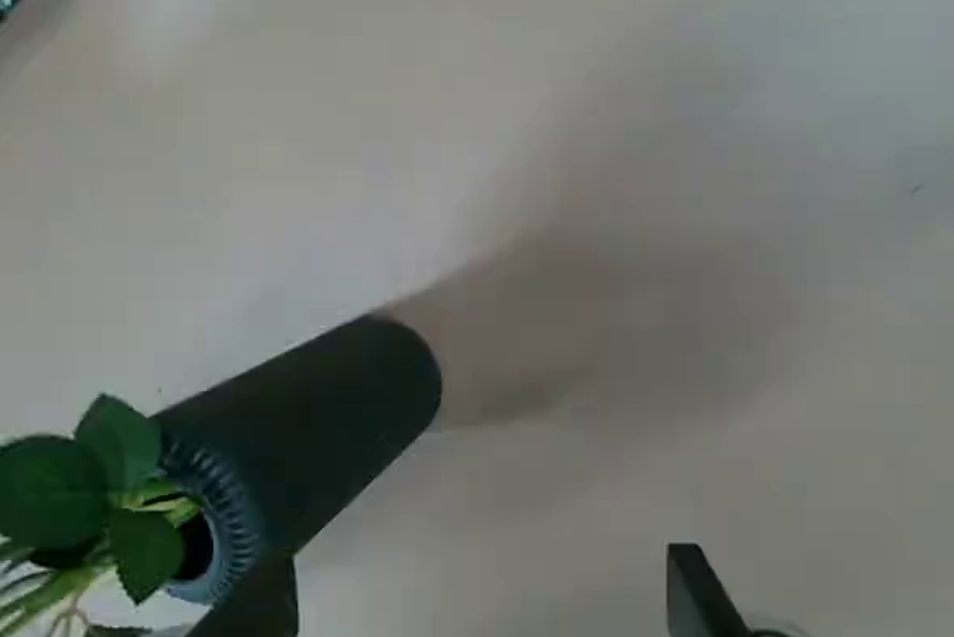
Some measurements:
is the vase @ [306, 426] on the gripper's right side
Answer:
no
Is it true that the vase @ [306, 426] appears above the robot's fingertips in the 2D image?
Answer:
yes
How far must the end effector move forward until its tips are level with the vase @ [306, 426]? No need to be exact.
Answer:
14 centimetres
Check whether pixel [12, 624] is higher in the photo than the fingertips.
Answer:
no
